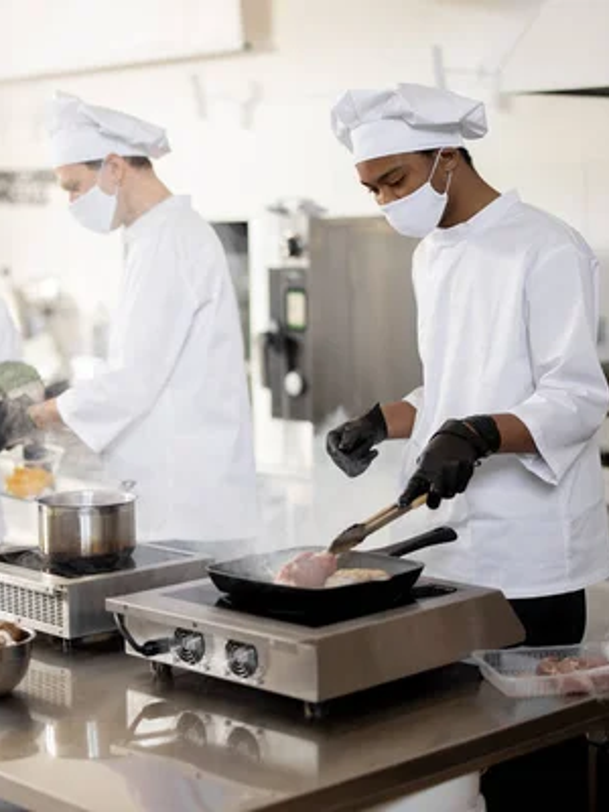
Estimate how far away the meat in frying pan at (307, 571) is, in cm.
208.2
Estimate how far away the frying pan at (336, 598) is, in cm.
206.6
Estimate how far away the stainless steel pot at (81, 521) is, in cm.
238.5
